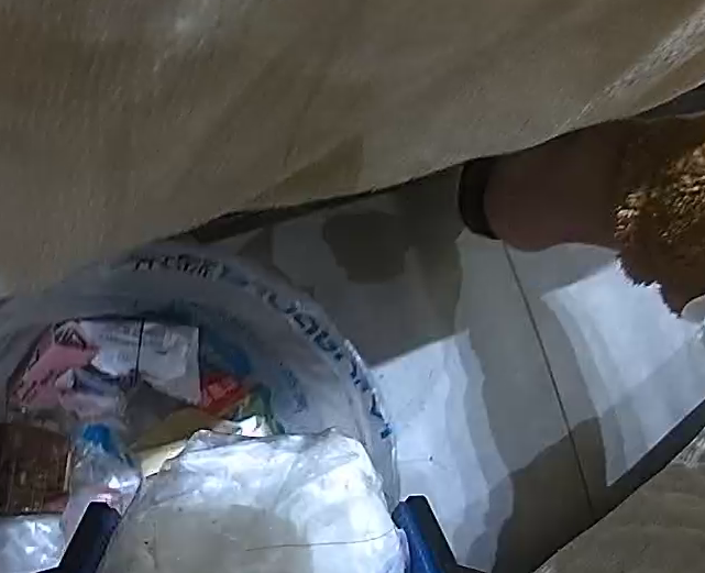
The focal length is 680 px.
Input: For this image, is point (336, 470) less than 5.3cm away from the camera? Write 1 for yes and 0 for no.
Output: 0
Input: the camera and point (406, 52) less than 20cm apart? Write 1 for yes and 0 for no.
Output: 1
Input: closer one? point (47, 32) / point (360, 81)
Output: point (47, 32)
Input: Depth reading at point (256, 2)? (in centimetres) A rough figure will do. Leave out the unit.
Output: 8
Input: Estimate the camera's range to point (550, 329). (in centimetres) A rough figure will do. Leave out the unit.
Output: 63
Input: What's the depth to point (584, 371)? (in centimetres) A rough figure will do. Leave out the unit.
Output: 64
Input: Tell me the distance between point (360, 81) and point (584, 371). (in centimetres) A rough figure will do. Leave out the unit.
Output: 57
